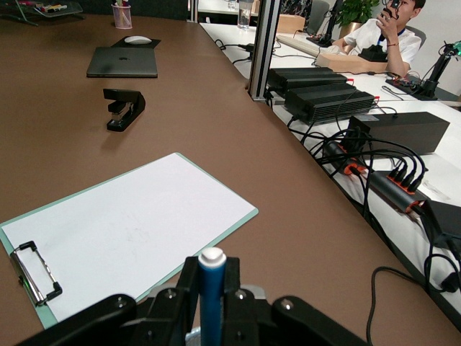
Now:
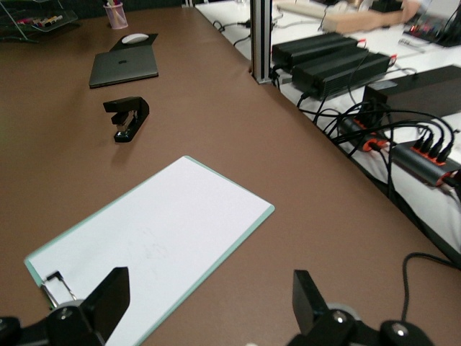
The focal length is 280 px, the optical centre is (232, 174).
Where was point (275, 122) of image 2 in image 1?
[265, 136]
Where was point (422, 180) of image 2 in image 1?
[393, 206]
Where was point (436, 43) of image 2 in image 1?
[413, 95]
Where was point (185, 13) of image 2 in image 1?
[189, 27]
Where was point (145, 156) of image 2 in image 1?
[137, 146]
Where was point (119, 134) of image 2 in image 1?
[112, 122]
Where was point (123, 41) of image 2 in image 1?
[126, 40]
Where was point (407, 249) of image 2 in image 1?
[376, 263]
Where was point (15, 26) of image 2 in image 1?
[16, 5]
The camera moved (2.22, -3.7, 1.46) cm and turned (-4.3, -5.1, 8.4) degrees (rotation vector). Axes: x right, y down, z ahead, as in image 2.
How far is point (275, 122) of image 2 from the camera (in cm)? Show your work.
Match in image 1: (265, 136)
Lens distortion: small
Without the rotation = (265, 136) rotated by (4.3, 5.1, -8.4) degrees = (283, 107)
Disparity in y = 107 - 122 = -15 px
Pixels from centre = 107 - 174 = -67 px
Depth = (focal length * move down - pixels from centre * move ahead) / disparity = (280 * (-3.7) - (-67) * 1.46) / (-15) = (-1036 - (-97.82)) / (-15) = -938.18 / (-15) = 62.5 cm
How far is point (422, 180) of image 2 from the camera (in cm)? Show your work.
Match in image 1: (393, 206)
Lens distortion: small
Without the rotation = (393, 206) rotated by (4.3, 5.1, -8.4) degrees = (429, 159)
Disparity in y = 159 - 180 = -21 px
Pixels from centre = 159 - 174 = -15 px
Depth = (focal length * move down - pixels from centre * move ahead) / disparity = (280 * (-3.7) - (-15) * 1.46) / (-21) = (-1036 - (-21.9)) / (-21) = -1014.1 / (-21) = 48.3 cm
